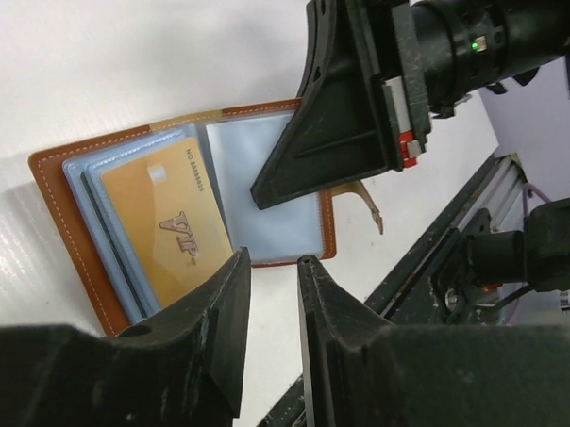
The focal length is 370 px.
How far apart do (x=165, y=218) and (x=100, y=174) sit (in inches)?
1.47

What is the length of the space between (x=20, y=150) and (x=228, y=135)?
4.18 inches

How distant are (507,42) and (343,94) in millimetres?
93

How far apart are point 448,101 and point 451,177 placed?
12.31 inches

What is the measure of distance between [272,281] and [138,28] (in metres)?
0.195

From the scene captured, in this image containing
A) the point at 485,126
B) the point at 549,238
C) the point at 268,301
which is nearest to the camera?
the point at 268,301

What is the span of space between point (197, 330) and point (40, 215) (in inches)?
6.19

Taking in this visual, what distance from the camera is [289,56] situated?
13.19 inches

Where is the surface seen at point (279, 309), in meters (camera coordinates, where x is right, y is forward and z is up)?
(-0.004, 0.271, -0.071)

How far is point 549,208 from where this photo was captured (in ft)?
1.277

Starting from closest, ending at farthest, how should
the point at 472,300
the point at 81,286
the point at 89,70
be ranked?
the point at 81,286, the point at 89,70, the point at 472,300

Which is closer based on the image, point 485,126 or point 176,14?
point 176,14

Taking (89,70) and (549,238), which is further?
(549,238)

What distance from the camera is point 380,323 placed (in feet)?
0.261

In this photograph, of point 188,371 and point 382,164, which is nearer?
point 188,371

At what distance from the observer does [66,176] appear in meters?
0.168

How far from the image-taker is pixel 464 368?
0.102ft

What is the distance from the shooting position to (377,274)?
35.3cm

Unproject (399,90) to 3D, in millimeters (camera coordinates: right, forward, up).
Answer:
(59, 188, 63)

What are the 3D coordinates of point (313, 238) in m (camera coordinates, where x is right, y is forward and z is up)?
(0.018, 0.236, -0.016)

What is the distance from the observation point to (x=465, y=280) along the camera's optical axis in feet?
1.455

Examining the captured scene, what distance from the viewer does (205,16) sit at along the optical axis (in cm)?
28.3

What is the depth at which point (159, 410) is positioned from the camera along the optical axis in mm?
56
